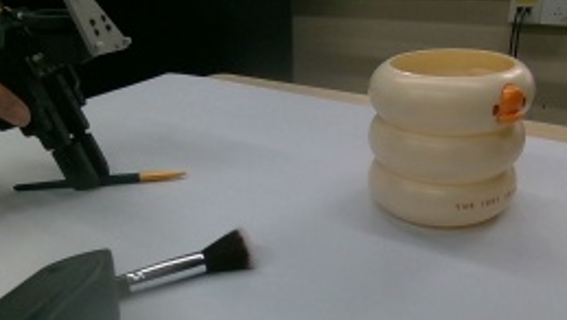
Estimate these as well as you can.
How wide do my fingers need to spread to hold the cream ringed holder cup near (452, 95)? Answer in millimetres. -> 97
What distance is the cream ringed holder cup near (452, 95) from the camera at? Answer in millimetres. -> 270
